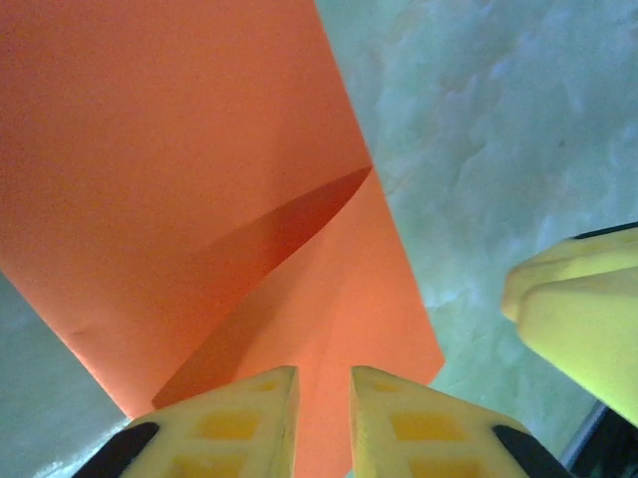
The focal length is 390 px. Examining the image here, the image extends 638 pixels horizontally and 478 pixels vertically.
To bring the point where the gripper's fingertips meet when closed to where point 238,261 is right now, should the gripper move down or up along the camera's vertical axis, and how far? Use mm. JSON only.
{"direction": "up", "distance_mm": 24}

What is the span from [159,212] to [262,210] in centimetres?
2.7

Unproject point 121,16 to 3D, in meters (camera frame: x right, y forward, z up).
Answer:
(-0.043, 0.084, 0.048)

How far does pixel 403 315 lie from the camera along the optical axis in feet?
0.487

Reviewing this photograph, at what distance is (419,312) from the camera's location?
154 mm

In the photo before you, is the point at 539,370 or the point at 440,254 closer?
the point at 440,254

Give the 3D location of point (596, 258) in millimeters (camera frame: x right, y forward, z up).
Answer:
(82, 114, -6)

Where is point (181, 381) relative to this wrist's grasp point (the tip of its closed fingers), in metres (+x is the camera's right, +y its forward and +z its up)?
(-0.037, 0.007, -0.008)

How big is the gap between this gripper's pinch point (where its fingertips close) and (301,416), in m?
0.042

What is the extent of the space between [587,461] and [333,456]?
0.783 feet

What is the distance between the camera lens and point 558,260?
0.388 feet

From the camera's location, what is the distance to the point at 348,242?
12.9 centimetres

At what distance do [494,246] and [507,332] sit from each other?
0.049m

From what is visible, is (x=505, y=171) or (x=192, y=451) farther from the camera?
(x=505, y=171)

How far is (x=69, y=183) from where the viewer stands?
0.271ft

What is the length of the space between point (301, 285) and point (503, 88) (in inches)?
4.97

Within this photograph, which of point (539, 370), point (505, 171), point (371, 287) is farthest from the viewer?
point (539, 370)

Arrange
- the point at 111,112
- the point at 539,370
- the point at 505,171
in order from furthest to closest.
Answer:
the point at 539,370 > the point at 505,171 > the point at 111,112

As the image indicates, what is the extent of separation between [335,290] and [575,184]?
173mm

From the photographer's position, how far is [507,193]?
18.0 cm

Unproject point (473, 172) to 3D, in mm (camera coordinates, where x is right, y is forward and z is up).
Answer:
(64, 163, 28)

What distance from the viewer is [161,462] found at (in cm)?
5.6

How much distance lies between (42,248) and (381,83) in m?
0.106

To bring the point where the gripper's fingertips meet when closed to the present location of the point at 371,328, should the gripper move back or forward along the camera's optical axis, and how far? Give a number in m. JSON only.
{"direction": "forward", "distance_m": 0.044}

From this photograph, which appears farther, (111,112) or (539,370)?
(539,370)

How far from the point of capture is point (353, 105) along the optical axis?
0.403 ft

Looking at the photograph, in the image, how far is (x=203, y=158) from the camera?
98 millimetres
